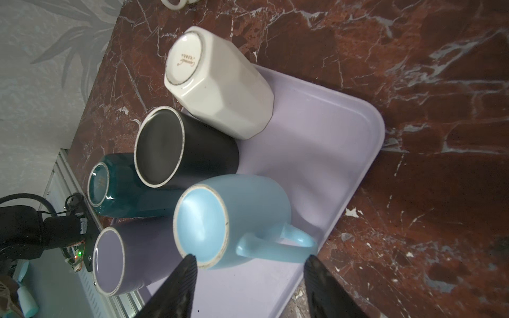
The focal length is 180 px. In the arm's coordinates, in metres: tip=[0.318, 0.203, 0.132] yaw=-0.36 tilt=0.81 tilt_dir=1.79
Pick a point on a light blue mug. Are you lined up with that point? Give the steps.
Light blue mug: at (233, 220)
Going straight down, the gripper lands at: (292, 232)
Gap right in the picture ≈ -0.022 m
Gap up in the picture ≈ 0.016 m
Picture right, in the arm's axes = (cos(yaw), sin(yaw)) = (cos(-0.36), sin(-0.36)) = (0.936, -0.352)
Picture up, in the arm's axes = (-sin(yaw), cos(yaw)) = (0.352, 0.936)
Move = gap right * picture right + gap up * picture up = -0.022 * (0.936, -0.352) + 0.016 * (0.352, 0.936) = (-0.015, 0.023) m
New position = tip + move = (0.318, 0.203) + (-0.015, 0.023) = (0.303, 0.226) m
Distance to move = sqrt((-0.015)^2 + 0.023^2) = 0.027 m
Lined up (within 0.02 m)? 0.027 >= 0.02, so no
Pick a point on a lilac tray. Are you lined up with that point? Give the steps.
Lilac tray: at (316, 137)
Going straight down, the gripper lands at: (292, 232)
Gap right in the picture ≈ 0.024 m
Gap up in the picture ≈ 0.092 m
Picture right, in the arm's axes = (cos(yaw), sin(yaw)) = (cos(-0.36), sin(-0.36)) = (0.936, -0.352)
Picture up, in the arm's axes = (-sin(yaw), cos(yaw)) = (0.352, 0.936)
Move = gap right * picture right + gap up * picture up = 0.024 * (0.936, -0.352) + 0.092 * (0.352, 0.936) = (0.055, 0.078) m
New position = tip + move = (0.318, 0.203) + (0.055, 0.078) = (0.373, 0.281) m
Distance to move = sqrt(0.055^2 + 0.078^2) = 0.095 m
Lined up (within 0.02 m)? 0.095 >= 0.02, so no
